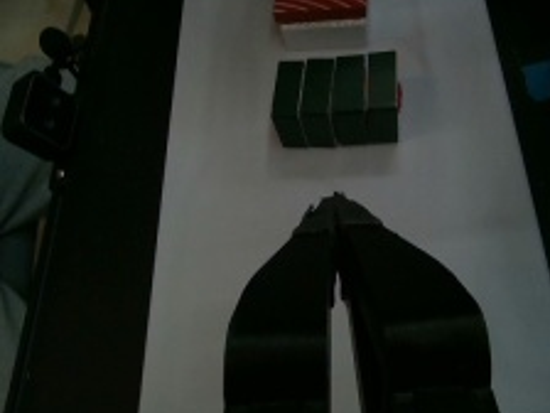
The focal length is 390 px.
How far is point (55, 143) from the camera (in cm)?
34.3
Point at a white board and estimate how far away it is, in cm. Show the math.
Location: (455, 185)
Endpoints: (161, 225), (517, 141)
Size in pixels = √((517 - 161)² + (225 - 141)²) = 366 px
True size ≈ 27.4 cm
Depth = focal length · true size / size in pixels = 390 · 27.4 / 366 = 29.2 cm
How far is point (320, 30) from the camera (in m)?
0.328
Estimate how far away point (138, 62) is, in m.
0.383
